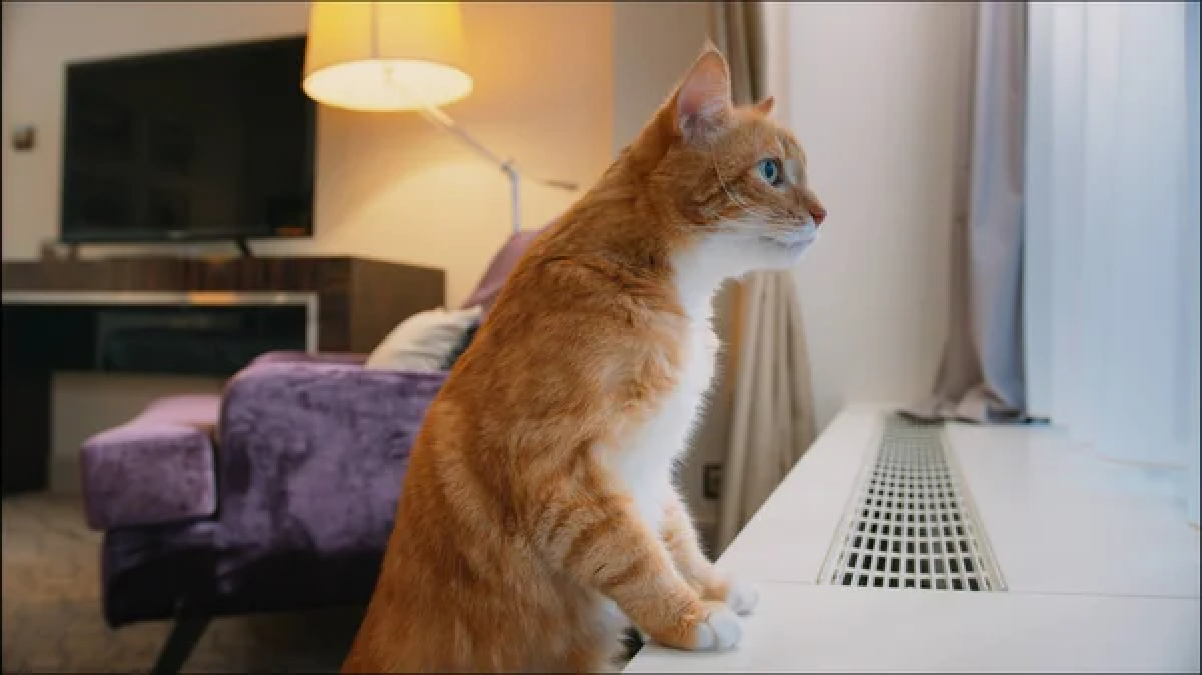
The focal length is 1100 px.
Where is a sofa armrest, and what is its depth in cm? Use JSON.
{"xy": [315, 457], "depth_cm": 258.1}
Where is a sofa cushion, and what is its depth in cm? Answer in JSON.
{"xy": [153, 465], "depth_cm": 265.9}
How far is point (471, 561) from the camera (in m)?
1.07
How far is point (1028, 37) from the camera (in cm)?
281.4
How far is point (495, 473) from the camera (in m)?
1.08
